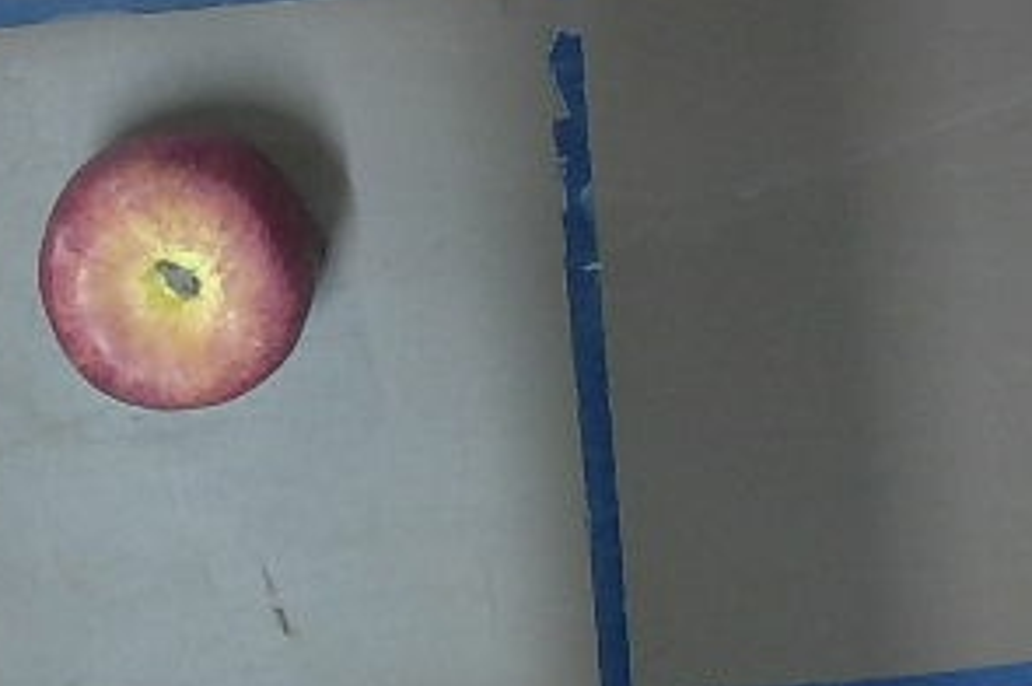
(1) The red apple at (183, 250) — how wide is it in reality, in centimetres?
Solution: 7.3cm
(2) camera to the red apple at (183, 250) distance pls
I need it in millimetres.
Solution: 429mm
